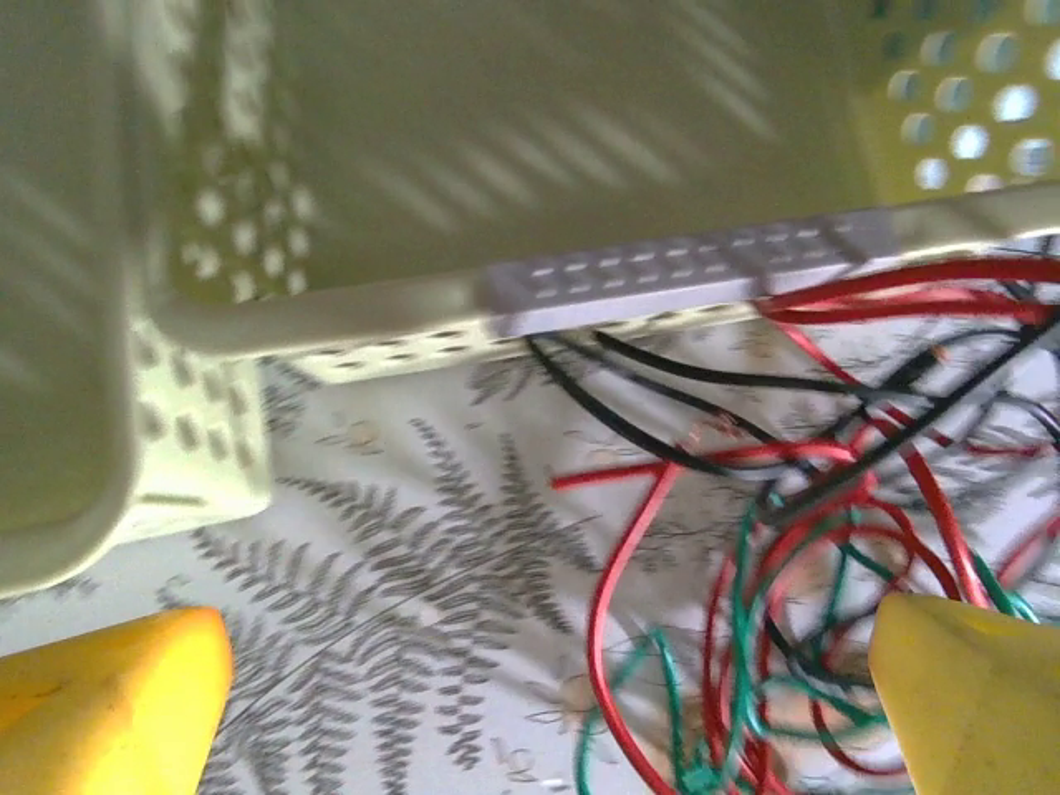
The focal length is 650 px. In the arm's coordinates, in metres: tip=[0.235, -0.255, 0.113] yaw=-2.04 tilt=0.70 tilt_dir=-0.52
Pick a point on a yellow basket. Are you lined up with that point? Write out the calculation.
Yellow basket: pixel (361, 153)
Going straight down, the gripper lands at: (533, 597)
Gap right in the picture: about -0.056 m
Gap up in the picture: about 0.141 m
Picture right, in the arm's axes = (cos(yaw), sin(yaw)) = (cos(-2.04), sin(-2.04)) = (-0.452, -0.892)
Picture up, in the arm's axes = (-sin(yaw), cos(yaw)) = (0.892, -0.452)
Move = gap right * picture right + gap up * picture up = -0.056 * (-0.452, -0.892) + 0.141 * (0.892, -0.452) = (0.151, -0.014) m
Goal = tip + move = (0.235, -0.255) + (0.151, -0.014) = (0.386, -0.269) m
Distance to move = sqrt(0.151^2 + (-0.014)^2) = 0.152 m
Lined up (within 0.02 m)? 0.152 >= 0.02, so no
